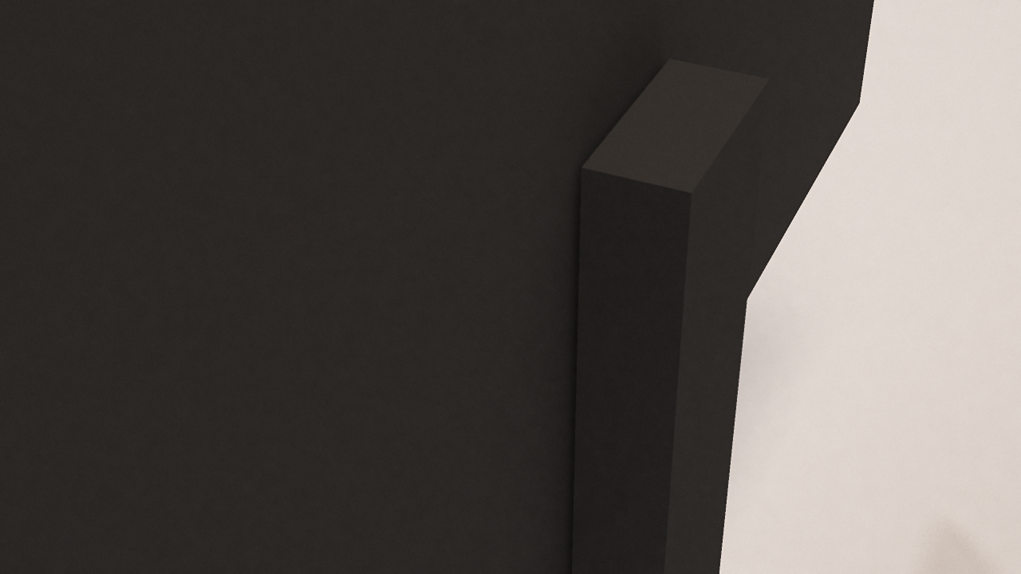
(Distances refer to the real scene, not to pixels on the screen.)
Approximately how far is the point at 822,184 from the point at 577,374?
516 mm

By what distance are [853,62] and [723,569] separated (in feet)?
0.679

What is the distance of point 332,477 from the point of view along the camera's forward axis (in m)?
0.261

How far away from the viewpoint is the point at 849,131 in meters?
0.901

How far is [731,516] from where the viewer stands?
0.646m

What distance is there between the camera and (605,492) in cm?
38.6

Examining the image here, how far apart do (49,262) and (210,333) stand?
0.039m

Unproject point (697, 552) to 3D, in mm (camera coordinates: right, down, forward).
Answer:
(51, 72, 425)

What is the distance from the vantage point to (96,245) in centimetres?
18.5

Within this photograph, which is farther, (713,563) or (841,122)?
(841,122)

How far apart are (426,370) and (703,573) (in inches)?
7.16

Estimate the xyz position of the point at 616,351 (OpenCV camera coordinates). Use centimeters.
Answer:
(2.5, 1.5, 35.9)

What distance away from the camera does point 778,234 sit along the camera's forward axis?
0.556 meters

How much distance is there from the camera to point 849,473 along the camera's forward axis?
0.666 meters

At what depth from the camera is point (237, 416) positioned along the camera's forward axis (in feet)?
0.741

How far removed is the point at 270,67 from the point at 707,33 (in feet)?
0.706

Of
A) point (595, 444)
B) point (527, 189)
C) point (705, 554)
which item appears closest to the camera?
point (527, 189)

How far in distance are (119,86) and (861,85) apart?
498 mm

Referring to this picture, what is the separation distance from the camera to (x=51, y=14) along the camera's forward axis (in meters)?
0.167

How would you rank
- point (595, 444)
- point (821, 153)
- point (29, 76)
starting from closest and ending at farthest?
point (29, 76) → point (595, 444) → point (821, 153)

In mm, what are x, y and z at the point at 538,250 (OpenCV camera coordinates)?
(6, -8, 327)

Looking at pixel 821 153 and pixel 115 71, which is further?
pixel 821 153

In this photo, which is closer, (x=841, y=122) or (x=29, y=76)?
(x=29, y=76)
